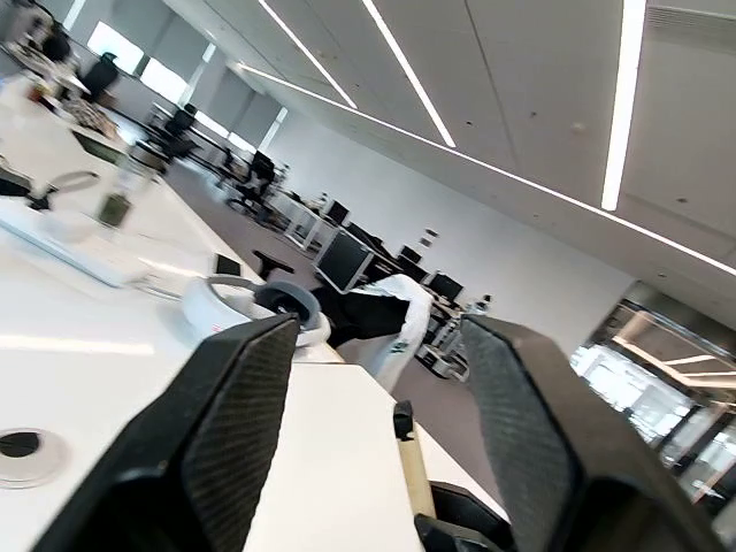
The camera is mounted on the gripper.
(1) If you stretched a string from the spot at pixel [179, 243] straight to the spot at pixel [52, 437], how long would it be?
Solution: Somewhere around 690 mm.
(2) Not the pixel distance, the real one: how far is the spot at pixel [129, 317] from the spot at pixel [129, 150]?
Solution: Somewhere around 405 mm.
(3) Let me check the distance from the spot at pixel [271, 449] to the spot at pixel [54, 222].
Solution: Roughly 628 mm.
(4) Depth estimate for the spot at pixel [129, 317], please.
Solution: It's 496 mm away.
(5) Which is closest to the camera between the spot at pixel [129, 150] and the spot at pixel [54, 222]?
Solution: Closer: the spot at pixel [54, 222]
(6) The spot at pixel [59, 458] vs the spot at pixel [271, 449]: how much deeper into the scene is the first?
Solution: The spot at pixel [59, 458] is 194 mm farther back.
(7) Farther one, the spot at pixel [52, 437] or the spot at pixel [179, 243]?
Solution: The spot at pixel [179, 243] is deeper.
